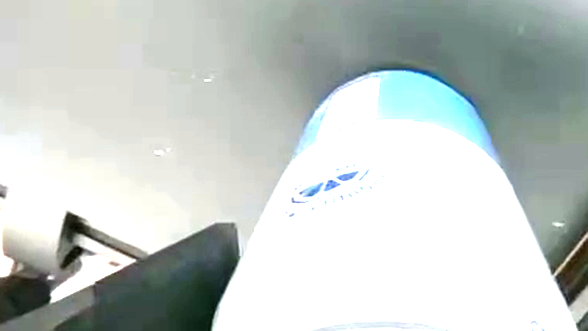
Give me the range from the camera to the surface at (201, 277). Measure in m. 0.091 m, roughly.
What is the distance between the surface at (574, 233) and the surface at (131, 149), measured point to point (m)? I get 0.180 m.
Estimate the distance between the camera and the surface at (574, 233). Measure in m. It's 0.190 m away.
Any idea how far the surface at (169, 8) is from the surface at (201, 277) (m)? The distance is about 0.122 m.
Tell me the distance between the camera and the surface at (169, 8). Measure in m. Roughly 0.184 m.
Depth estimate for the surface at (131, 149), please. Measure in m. The surface at (131, 149) sits about 0.211 m away.
